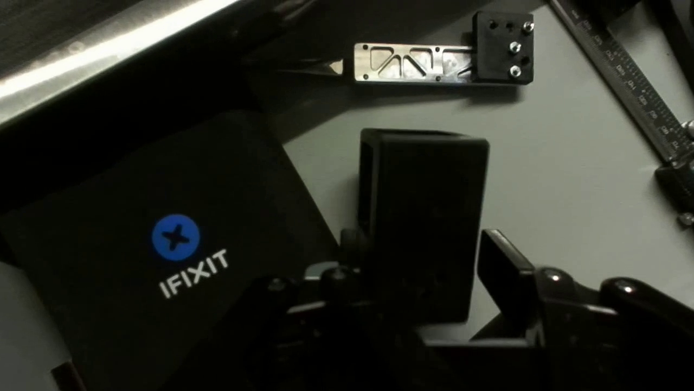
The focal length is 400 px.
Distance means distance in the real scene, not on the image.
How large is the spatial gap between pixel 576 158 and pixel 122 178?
0.750ft

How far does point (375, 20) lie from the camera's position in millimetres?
215

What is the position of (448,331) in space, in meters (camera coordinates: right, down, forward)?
(0.053, 0.071, 0.211)

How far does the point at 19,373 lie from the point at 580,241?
0.278 m

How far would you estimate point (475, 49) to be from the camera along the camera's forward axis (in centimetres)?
20.5

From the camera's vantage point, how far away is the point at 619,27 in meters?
0.217

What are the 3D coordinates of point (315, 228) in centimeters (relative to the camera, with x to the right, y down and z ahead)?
(-1.6, 1.5, 19.4)

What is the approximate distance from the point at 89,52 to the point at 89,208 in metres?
0.069

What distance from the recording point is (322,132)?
21.4 centimetres

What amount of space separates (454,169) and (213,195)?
4.27 inches

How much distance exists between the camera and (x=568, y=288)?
118mm

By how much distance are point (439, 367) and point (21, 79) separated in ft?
0.564

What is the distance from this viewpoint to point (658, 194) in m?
0.215

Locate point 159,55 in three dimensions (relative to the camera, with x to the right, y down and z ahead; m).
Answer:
(-0.074, -0.055, 0.155)

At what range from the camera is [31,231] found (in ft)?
0.581

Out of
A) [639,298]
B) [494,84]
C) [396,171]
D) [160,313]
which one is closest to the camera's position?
[639,298]

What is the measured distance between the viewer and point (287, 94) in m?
0.214

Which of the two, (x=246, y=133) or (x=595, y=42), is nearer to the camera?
(x=246, y=133)

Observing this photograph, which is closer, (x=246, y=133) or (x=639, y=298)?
(x=639, y=298)

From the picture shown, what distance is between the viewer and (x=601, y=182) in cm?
21.5

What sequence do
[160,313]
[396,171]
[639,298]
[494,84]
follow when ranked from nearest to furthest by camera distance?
[639,298]
[396,171]
[160,313]
[494,84]

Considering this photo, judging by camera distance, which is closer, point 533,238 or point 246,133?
point 246,133

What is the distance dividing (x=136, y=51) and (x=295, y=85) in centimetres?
8.3
